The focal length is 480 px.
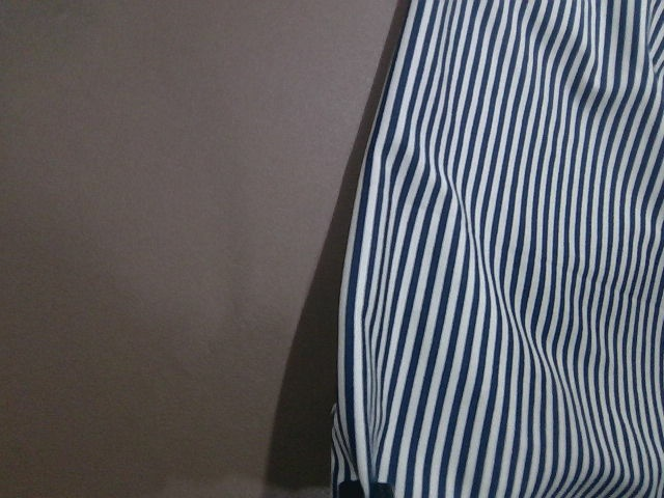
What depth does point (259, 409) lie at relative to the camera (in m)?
0.171

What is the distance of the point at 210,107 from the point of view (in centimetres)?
17.7

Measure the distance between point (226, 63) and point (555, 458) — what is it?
206 mm

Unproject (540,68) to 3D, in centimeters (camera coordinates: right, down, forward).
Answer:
(9.9, -8.7, 23.0)

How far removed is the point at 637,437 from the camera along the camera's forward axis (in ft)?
0.726

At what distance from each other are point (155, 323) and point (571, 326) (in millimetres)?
178

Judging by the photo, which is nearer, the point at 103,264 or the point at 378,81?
the point at 103,264

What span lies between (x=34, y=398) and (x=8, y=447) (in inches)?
0.60

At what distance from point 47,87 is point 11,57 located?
0.046ft

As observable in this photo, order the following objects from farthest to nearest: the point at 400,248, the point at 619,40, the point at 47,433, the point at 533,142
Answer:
the point at 619,40, the point at 533,142, the point at 400,248, the point at 47,433

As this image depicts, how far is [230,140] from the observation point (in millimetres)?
178

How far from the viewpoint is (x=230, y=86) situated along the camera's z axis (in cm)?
18.1

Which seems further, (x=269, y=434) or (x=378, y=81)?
(x=378, y=81)

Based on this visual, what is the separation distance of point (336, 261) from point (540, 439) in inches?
4.44

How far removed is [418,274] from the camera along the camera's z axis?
0.639 ft

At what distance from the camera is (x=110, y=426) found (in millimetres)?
154

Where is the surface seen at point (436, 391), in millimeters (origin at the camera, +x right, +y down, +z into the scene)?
(41, 55, 190)

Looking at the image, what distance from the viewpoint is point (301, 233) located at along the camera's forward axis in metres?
0.183

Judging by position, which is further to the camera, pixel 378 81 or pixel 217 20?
pixel 378 81

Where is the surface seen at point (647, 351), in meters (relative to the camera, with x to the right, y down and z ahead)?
(0.155, 0.049, 0.236)

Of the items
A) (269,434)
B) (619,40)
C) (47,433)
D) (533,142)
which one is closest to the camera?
(47,433)

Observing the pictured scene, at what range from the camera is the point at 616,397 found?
0.732 ft
